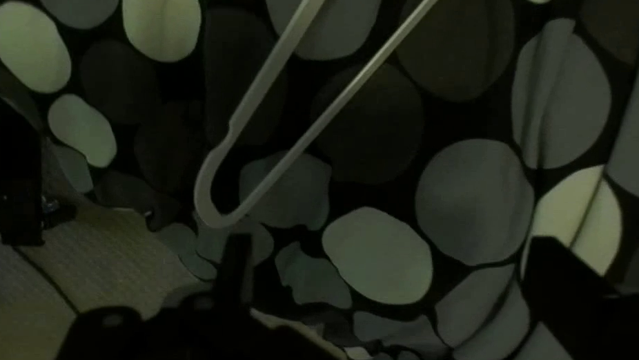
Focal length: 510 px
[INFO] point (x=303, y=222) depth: 0.384 m
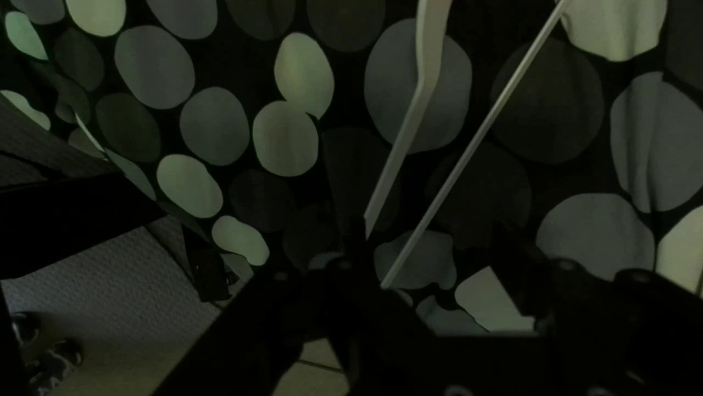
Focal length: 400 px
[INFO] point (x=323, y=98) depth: 0.278 m
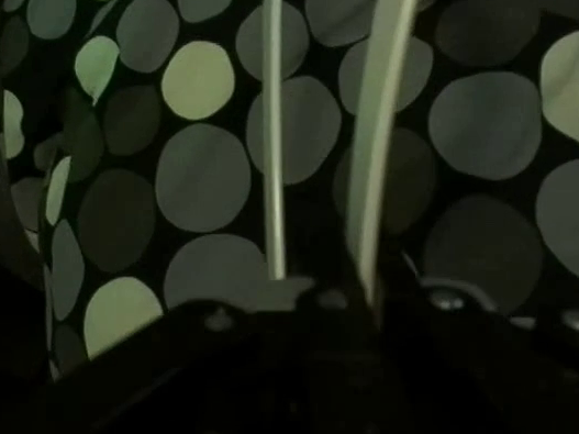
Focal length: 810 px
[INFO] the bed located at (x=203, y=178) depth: 0.418 m
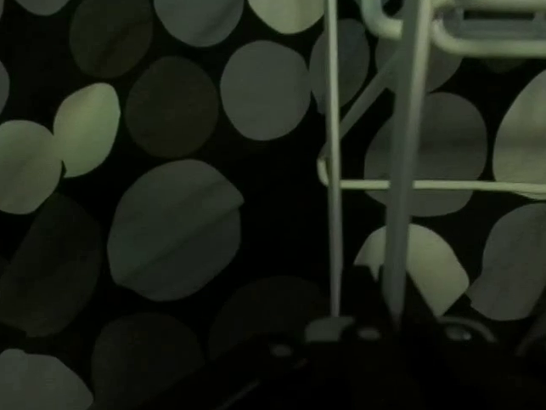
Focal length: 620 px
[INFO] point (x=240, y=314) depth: 0.358 m
